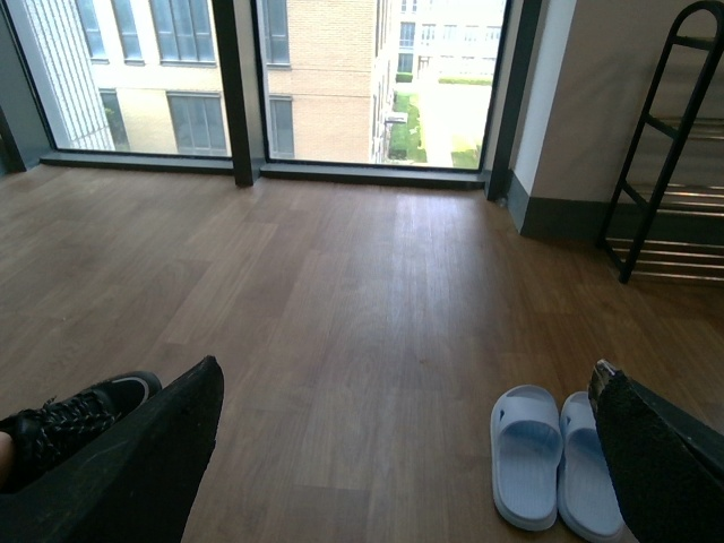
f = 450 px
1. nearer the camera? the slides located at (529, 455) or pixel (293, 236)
The slides located at (529, 455).
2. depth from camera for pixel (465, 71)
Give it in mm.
134 millimeters.
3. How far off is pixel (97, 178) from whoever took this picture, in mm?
128 millimeters.
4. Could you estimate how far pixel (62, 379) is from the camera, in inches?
2.4 inches.
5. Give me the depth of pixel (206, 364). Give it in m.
0.011 meters.
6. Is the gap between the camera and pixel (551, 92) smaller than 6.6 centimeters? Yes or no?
No.
